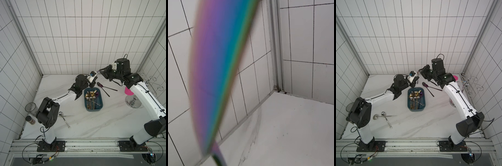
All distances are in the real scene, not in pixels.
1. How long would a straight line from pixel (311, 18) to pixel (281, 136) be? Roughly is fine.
About 323 millimeters.
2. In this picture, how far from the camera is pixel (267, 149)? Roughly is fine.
About 449 millimeters.
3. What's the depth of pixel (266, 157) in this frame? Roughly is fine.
About 430 millimeters.
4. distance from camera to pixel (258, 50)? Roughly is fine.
About 626 millimeters.
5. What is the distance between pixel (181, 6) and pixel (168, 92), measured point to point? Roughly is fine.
About 172 millimeters.
